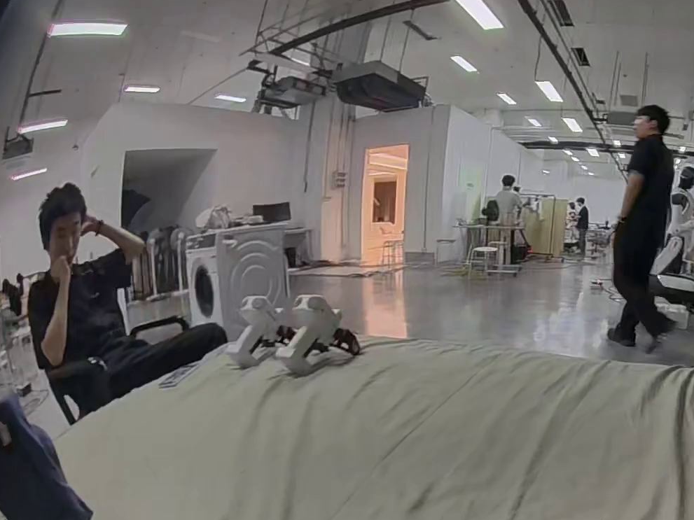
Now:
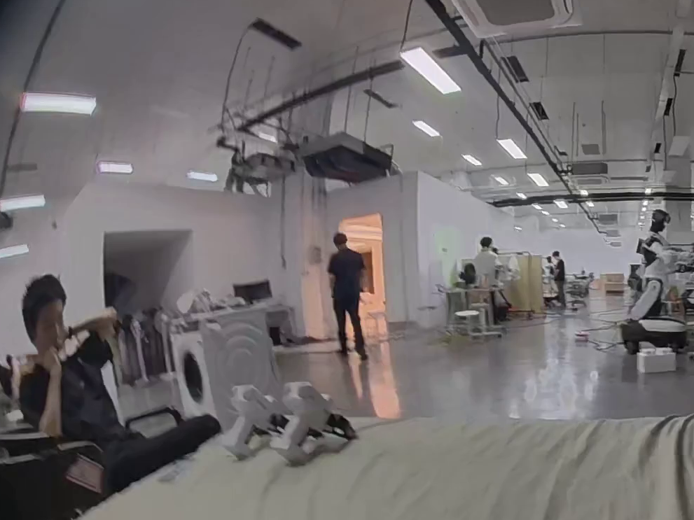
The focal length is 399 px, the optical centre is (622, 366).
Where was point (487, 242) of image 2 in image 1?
[509, 181]
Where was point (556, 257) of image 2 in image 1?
[580, 204]
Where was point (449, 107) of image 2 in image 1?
[489, 44]
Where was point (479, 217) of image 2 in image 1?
[508, 156]
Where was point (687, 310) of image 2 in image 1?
out of view
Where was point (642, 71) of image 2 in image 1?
[691, 28]
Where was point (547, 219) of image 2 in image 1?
[576, 165]
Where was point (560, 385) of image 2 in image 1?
[570, 329]
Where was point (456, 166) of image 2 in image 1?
[490, 104]
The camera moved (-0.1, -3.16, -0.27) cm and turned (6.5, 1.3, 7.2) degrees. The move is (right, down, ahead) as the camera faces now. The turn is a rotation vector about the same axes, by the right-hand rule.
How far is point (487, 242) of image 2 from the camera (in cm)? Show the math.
Same point in image 1: (509, 181)
Lens distortion: too large to triangulate
Depth ≈ 634.7 cm
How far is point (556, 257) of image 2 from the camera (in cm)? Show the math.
Same point in image 1: (580, 204)
Lens distortion: too large to triangulate
Depth ≈ 667.1 cm
